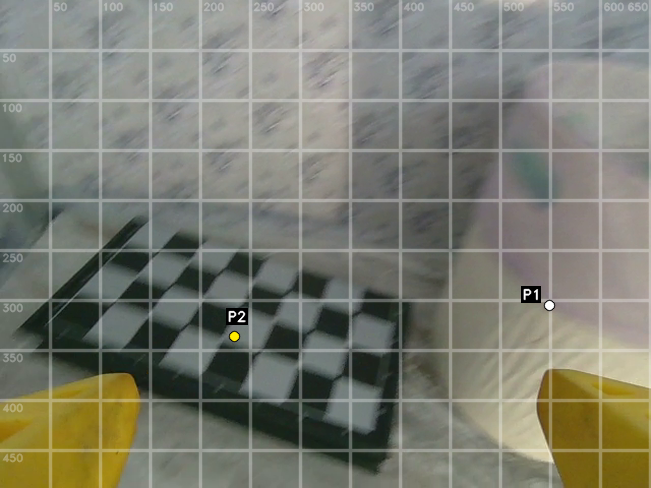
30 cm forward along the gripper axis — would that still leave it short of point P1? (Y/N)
N.
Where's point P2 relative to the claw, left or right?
Left.
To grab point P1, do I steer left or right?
Right.
